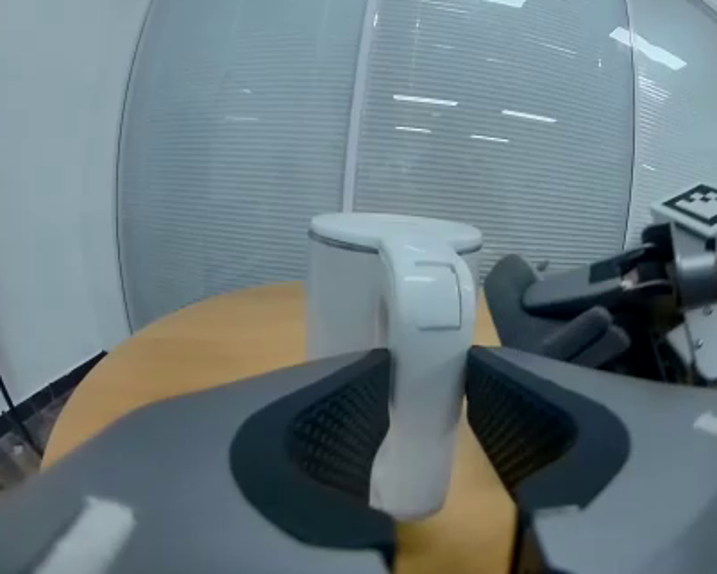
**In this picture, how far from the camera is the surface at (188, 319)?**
56.8 centimeters.

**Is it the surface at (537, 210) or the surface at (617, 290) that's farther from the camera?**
The surface at (537, 210).

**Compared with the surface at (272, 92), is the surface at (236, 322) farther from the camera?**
No.

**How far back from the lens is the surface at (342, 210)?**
89.1 centimeters.

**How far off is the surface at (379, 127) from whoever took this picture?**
79.2 centimeters.

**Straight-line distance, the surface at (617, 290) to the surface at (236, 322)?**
61.8 centimeters.

